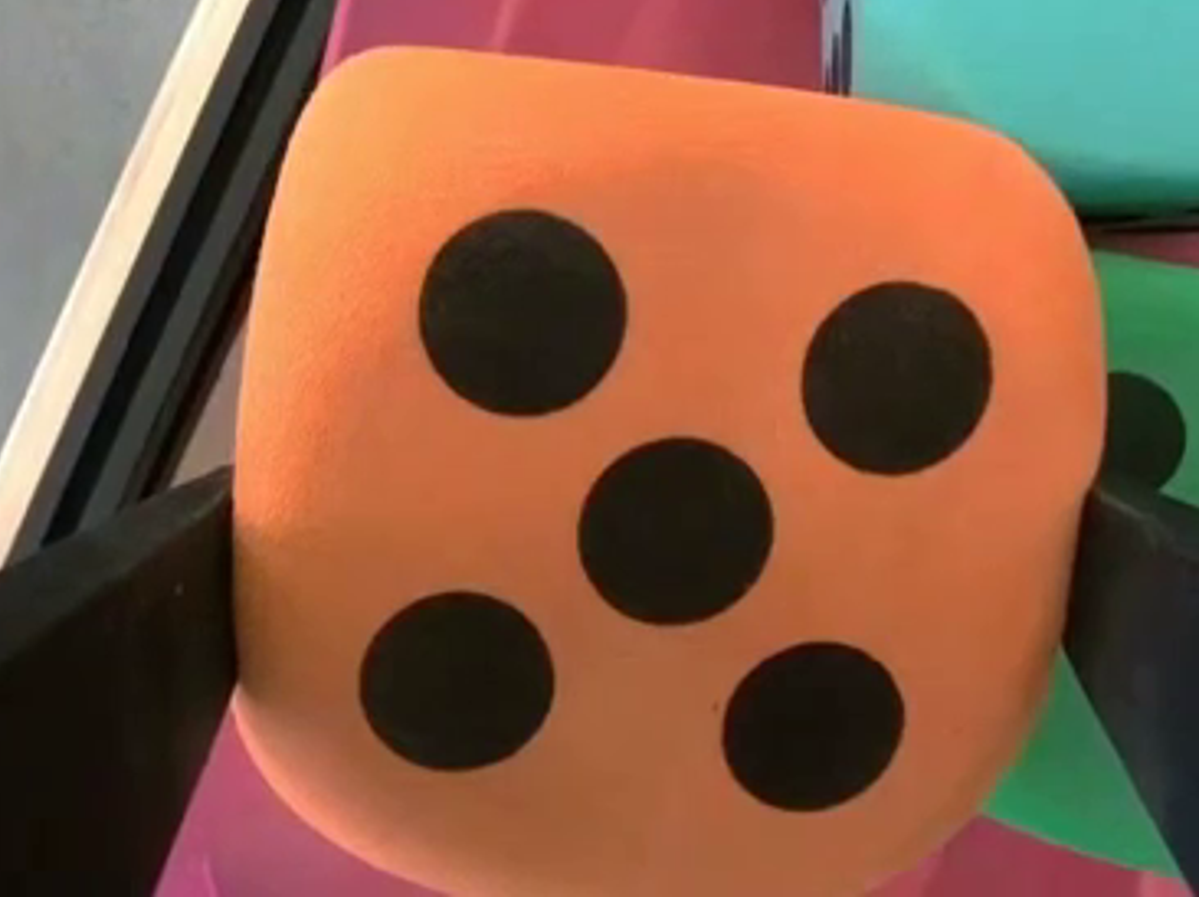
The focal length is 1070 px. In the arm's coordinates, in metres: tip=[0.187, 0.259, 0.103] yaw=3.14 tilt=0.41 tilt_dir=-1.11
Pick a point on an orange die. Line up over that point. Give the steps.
Orange die: pixel (656, 486)
Going straight down, the gripper lands at: (657, 501)
Error right in the picture: about 0.002 m
Error up in the picture: about 0.004 m
Picture right, in the arm's axes = (cos(yaw), sin(yaw)) = (cos(3.14), sin(3.14)) = (-1.000, 0.002)
Picture up, in the arm's axes = (-sin(yaw), cos(yaw)) = (-0.002, -1.000)
Move = error right * picture right + error up * picture up = 0.002 * (-1.000, 0.002) + 0.004 * (-0.002, -1.000) = (-0.002, -0.004) m
Goal = tip + move = (0.187, 0.259) + (-0.002, -0.004) = (0.185, 0.255) m
Length of the move = sqrt((-0.002)^2 + (-0.004)^2) = 0.004 m
Already lined up (within 0.02 m)? 0.004 < 0.02, so yes
